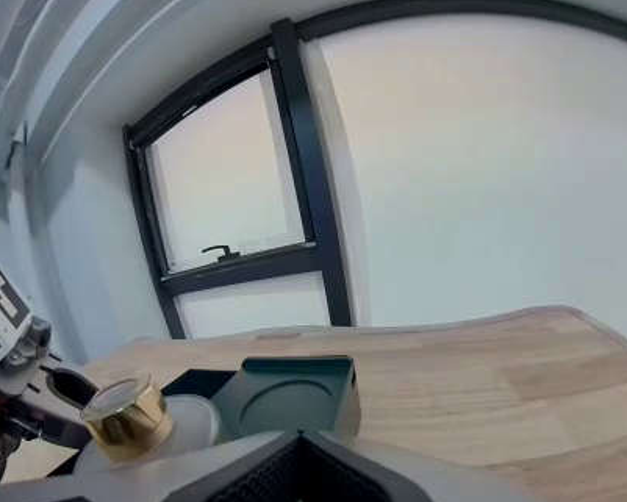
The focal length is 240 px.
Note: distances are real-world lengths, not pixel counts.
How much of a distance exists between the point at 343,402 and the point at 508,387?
21.9cm

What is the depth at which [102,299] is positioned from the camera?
0.822 metres

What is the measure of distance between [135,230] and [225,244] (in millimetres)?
485

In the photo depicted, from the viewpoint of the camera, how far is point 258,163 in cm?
89.9

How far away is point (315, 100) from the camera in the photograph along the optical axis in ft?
2.503

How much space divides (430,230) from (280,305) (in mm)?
611

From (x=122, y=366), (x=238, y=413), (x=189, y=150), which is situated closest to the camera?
(x=238, y=413)

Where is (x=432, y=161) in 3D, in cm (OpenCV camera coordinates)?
(37.7, -30.0, 73.2)

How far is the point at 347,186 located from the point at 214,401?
75.8 centimetres

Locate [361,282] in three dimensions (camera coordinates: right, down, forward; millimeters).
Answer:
(173, 108, 831)

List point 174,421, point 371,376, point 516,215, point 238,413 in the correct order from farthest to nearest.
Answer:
point 516,215 > point 371,376 > point 238,413 > point 174,421

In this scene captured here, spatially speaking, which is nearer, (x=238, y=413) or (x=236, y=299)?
(x=238, y=413)

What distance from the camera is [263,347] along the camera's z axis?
18.29 inches

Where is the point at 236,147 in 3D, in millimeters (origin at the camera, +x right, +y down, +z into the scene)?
(-294, -416, 915)

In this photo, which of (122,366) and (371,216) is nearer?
(122,366)

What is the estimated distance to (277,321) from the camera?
3.022 ft

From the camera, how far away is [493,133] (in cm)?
66.4

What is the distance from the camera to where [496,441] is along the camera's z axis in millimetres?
138

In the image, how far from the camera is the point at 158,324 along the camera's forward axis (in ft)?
3.263

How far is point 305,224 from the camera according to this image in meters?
0.801

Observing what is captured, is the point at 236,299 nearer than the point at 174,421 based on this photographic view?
No

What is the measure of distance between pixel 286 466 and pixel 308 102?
0.874 meters

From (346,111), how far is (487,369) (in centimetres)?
84.3
